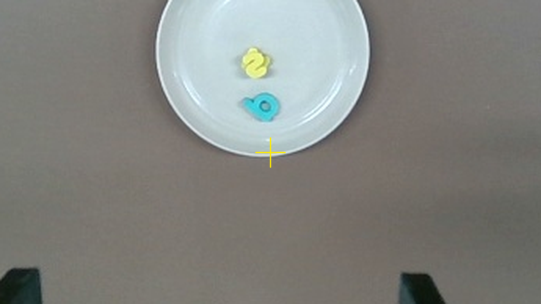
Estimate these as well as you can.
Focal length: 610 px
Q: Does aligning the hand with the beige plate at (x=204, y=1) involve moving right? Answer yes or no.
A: no
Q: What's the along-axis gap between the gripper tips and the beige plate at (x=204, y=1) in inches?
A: Close to 16.6in.
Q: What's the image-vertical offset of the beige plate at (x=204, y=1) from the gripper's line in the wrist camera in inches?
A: Roughly 2.8in up.
